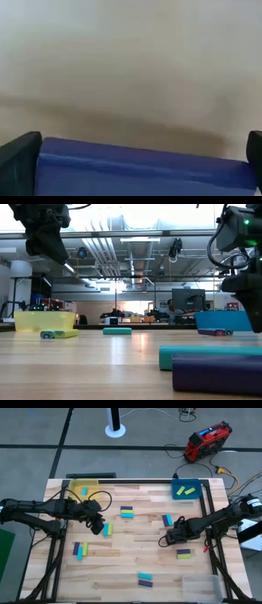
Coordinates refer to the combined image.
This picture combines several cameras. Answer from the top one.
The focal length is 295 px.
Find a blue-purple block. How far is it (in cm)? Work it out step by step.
Pixel: (144, 183)
Endpoints: (36, 172), (253, 194)
Size in pixels = √((253 - 36)² + (194 - 172)²) = 218 px
Actual size ≈ 7.4 cm
Distance from the camera = focal length × actual size / size in pixels = 295 × 7.4 / 218 = 10.0 cm
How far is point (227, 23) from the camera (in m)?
0.110
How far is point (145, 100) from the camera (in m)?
0.120
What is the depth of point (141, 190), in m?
0.099
